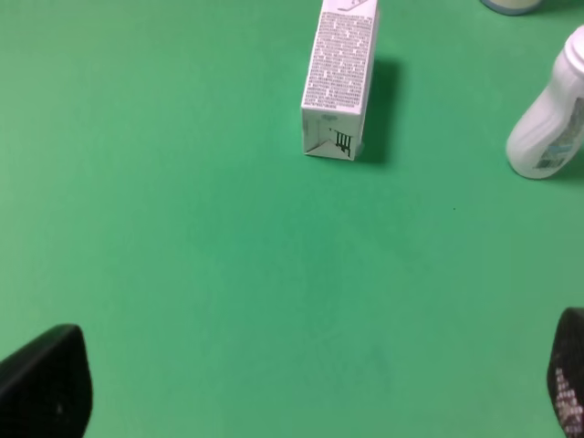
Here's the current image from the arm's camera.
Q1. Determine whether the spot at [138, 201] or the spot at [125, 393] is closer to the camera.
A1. the spot at [125, 393]

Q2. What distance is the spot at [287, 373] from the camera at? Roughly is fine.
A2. 35 centimetres

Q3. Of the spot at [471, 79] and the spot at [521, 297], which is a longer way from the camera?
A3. the spot at [471, 79]

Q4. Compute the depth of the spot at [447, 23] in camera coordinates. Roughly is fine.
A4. 49 centimetres

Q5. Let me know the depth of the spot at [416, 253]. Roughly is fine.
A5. 39 centimetres

